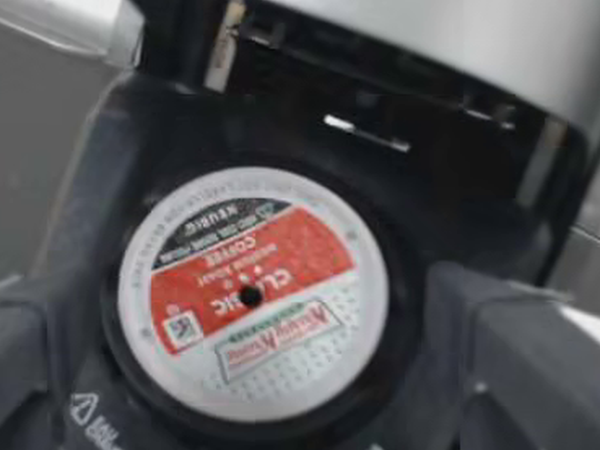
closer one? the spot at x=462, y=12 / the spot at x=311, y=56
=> The spot at x=462, y=12
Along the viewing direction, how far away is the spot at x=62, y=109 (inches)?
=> About 10.8in
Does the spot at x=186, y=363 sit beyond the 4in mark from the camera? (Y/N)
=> Y
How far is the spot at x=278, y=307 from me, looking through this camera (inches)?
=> About 7.5in
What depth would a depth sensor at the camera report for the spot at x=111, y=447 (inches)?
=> About 7.5in
